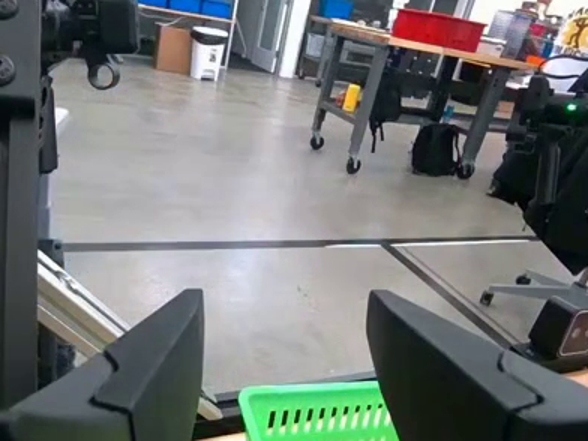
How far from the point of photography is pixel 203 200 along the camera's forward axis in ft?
8.684

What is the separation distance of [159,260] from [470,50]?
2.769 meters

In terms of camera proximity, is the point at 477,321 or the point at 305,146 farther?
the point at 305,146

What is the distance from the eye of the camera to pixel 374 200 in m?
3.275

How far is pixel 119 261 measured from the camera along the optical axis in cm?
190.9

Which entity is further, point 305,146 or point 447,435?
point 305,146

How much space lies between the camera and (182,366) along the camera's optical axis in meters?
0.079

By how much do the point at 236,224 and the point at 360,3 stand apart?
12.895 feet

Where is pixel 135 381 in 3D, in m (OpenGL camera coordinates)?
(-0.021, -0.021, -0.063)

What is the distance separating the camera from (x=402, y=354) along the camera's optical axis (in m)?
0.090

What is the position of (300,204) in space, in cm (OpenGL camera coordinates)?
(3.3, 9.3, -290.2)

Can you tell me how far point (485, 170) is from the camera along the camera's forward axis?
4.340m

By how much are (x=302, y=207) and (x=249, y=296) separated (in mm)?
1029

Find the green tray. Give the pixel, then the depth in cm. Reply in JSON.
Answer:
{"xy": [324, 440], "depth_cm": 28.8}

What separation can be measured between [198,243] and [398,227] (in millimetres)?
1269

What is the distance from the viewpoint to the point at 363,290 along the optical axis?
2.198 metres

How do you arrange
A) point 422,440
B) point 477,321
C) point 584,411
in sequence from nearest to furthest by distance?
point 584,411 < point 422,440 < point 477,321

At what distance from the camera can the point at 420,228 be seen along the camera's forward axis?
2.984 metres
